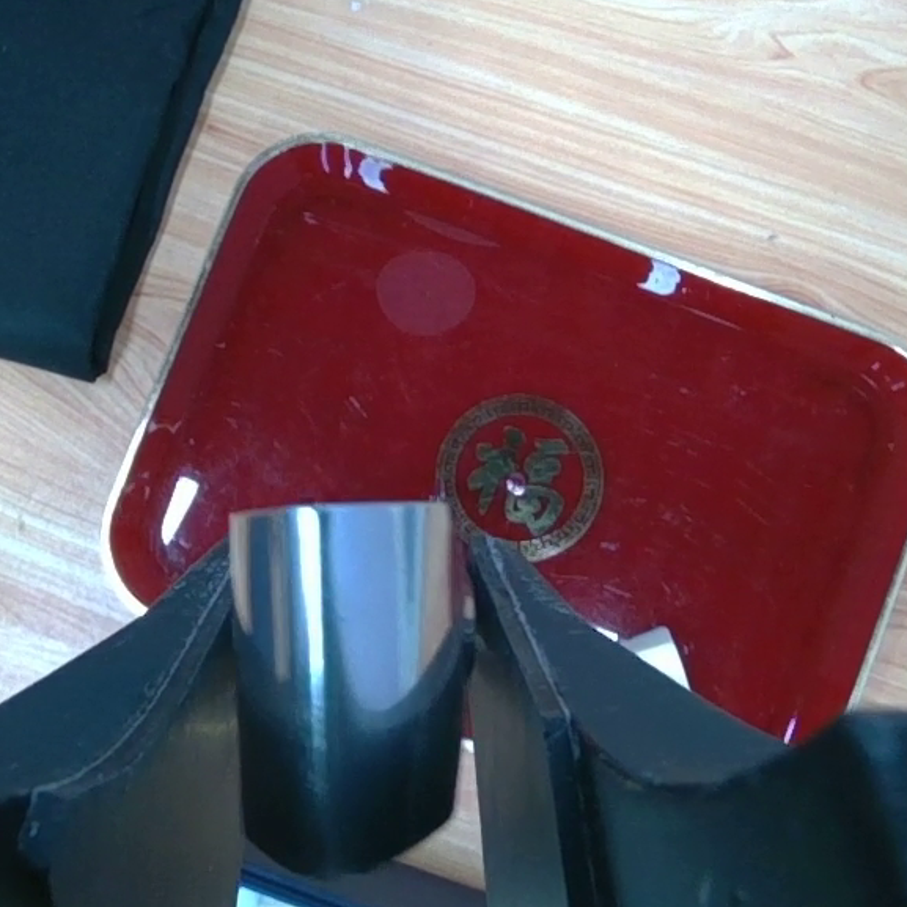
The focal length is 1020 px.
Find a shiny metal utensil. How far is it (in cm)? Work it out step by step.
Position in the image: (343, 571)
Opposite edges: (345, 505), (365, 868)
Apparent size = √((365 - 345)² + (868 - 505)²) = 364 px
Actual size ≈ 4.0 cm
Distance = focal length · actual size / apparent size = 1020 · 4.0 / 364 = 11.2 cm
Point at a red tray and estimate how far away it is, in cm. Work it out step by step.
Position in the image: (440, 346)
Opposite edges: (176, 351), (893, 590)
Apparent size = √((893 - 176)² + (590 - 351)²) = 756 px
Actual size ≈ 24.1 cm
Distance = focal length · actual size / apparent size = 1020 · 24.1 / 756 = 32.5 cm
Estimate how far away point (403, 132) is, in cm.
35.1
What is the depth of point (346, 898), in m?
0.286
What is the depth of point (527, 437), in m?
0.337
